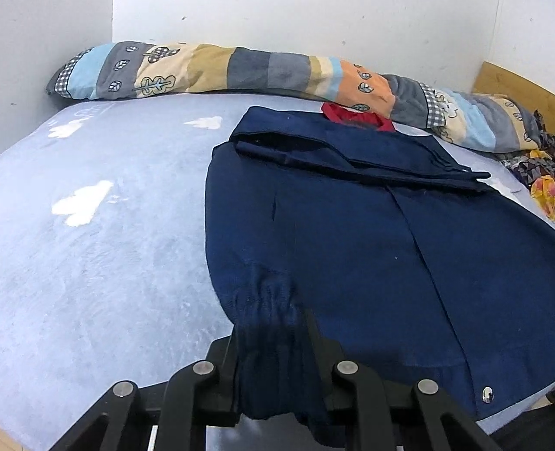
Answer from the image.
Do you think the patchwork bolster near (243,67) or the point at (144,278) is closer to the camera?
The closer one is the point at (144,278).
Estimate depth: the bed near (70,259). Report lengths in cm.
Estimated at 20.1 cm.
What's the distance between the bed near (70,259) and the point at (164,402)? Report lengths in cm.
Just about 22.6 cm.
